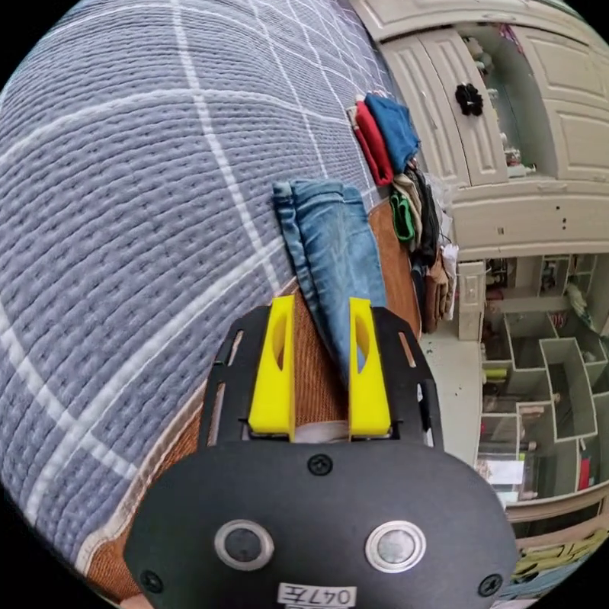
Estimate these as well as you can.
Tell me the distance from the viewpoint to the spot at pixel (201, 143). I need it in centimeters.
15.6 cm
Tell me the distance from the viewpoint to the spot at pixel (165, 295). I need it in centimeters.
14.3 cm
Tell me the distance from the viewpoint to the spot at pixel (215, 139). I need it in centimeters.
16.7 cm
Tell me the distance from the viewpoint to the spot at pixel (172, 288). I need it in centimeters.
14.8 cm
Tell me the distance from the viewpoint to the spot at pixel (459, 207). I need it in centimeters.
119.9 cm
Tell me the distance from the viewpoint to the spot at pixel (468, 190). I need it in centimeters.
108.5 cm
